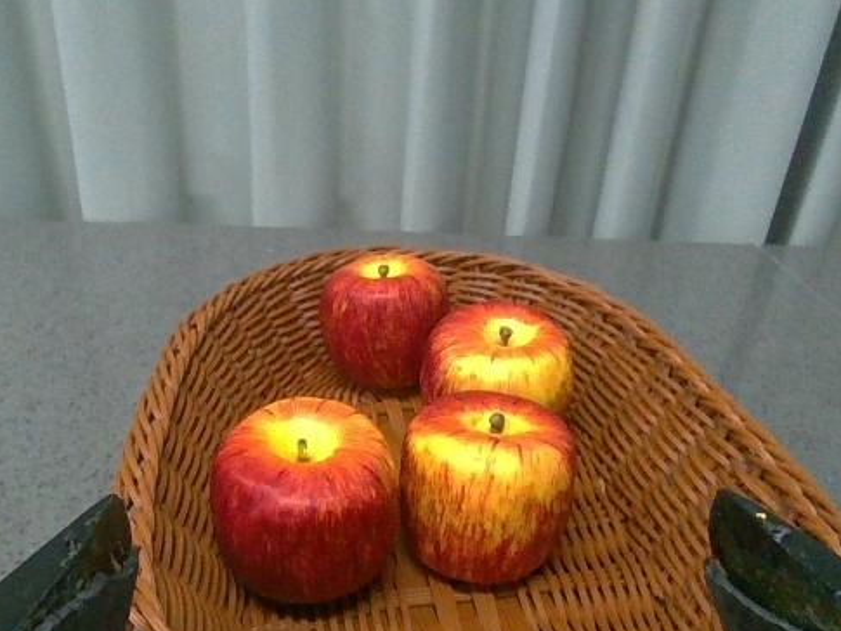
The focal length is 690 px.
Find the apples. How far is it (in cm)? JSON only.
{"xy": [488, 486], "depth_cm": 23.9}
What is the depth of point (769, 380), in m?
0.429
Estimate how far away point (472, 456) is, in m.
0.243
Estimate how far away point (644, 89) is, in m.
0.584
